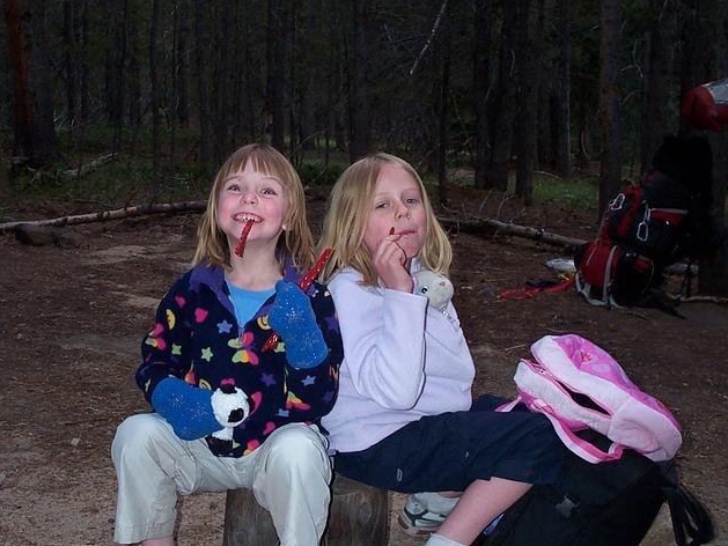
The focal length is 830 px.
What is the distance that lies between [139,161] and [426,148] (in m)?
6.18

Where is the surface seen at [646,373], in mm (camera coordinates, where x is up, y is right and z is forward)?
(-639, 1801, 5398)

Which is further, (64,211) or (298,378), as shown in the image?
(64,211)

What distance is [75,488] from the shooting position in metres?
3.27

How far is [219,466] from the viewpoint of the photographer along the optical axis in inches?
96.9

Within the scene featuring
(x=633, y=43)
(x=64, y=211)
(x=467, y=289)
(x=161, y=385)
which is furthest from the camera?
(x=633, y=43)

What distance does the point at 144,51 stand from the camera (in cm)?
3433

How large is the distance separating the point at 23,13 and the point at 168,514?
12.9 meters

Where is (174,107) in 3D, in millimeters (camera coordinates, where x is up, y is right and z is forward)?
(2885, -3297, 14359)

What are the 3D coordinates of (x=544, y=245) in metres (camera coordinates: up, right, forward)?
(0.33, 2.16, 10.09)

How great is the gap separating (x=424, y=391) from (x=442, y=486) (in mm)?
293

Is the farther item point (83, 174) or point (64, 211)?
point (83, 174)

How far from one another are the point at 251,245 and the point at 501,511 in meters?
1.11

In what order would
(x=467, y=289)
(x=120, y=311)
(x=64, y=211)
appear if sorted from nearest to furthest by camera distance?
(x=120, y=311) < (x=467, y=289) < (x=64, y=211)

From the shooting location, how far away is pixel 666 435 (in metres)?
2.44

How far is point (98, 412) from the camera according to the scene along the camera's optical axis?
163 inches

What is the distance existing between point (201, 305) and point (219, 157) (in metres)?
13.6

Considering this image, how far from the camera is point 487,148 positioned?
15.4m

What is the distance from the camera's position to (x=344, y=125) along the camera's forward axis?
33.0 m

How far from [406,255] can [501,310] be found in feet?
14.3

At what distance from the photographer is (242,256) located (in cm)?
255

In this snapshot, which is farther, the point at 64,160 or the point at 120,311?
the point at 64,160

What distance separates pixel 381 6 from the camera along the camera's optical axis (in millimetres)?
13469
